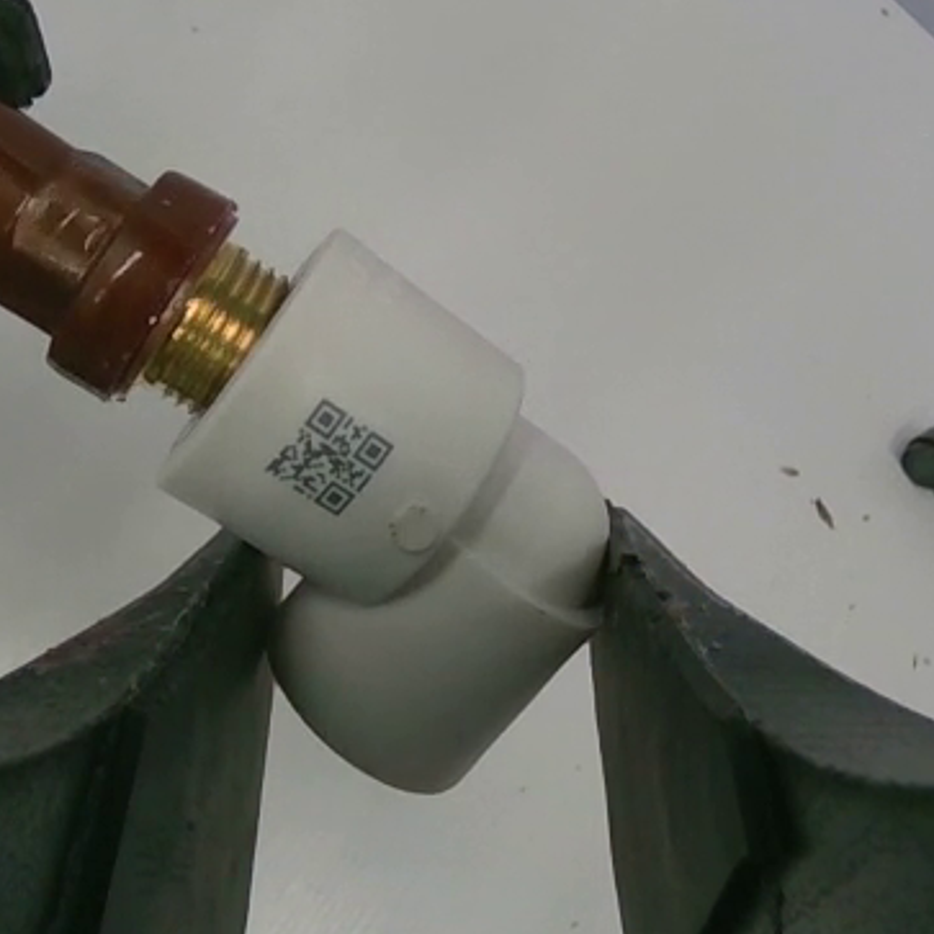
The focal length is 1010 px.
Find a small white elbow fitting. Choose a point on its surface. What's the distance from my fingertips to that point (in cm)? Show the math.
Where the fingertips would meet: pixel (440, 529), depth ≈ 14.9 cm
Small white elbow fitting: pixel (366, 448), depth ≈ 10.6 cm
Forward = object depth − fingertip depth = 10.6 − 14.9 = -4.3 cm
Right of the fingertips ≈ -0.7 cm
Down from the fingertips ≈ -1.4 cm
Straight-line distance = √(forward² + right² + down²) = √((-4.3)² + (-0.7)² + (-1.4)²) = 4.6 cm
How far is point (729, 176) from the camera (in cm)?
51.5
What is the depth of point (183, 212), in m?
0.107
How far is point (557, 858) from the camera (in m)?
0.380
